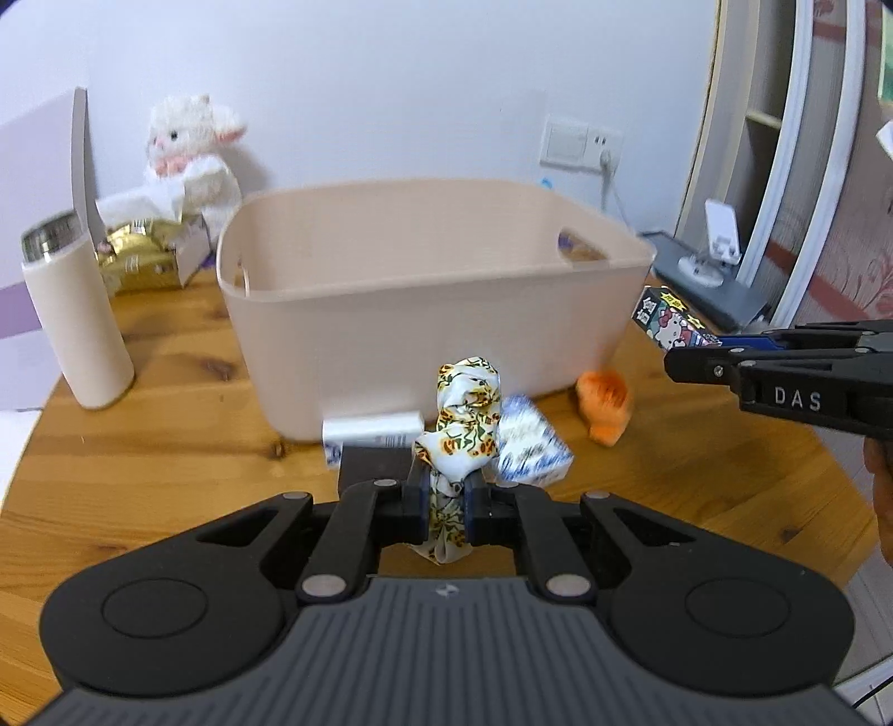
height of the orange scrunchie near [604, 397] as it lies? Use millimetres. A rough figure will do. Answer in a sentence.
In this pose, the height of the orange scrunchie near [604, 397] is 27 millimetres.
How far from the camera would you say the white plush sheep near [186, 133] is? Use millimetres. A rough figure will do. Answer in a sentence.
The white plush sheep near [186, 133] lies at roughly 398 millimetres from the camera.
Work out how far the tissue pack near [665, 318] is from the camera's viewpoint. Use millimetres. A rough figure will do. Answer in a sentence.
Along the camera's viewing axis, the tissue pack near [665, 318] is 204 millimetres out.
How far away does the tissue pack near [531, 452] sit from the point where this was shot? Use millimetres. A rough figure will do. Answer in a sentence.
The range from the camera to the tissue pack near [531, 452] is 244 millimetres.
